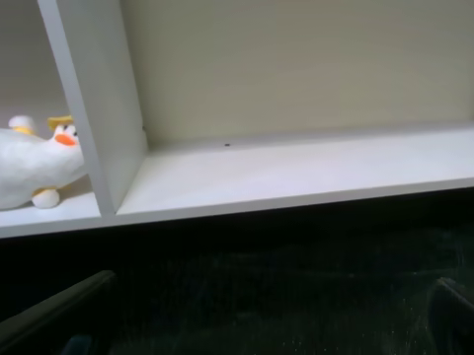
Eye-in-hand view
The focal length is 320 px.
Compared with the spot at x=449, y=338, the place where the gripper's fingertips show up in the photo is higher.
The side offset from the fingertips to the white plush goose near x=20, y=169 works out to 0.230 m to the left.
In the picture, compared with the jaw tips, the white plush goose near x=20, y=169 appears higher.
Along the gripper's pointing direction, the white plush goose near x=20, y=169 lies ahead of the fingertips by 0.179 m.
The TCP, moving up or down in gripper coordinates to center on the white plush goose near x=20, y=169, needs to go 0.052 m down.
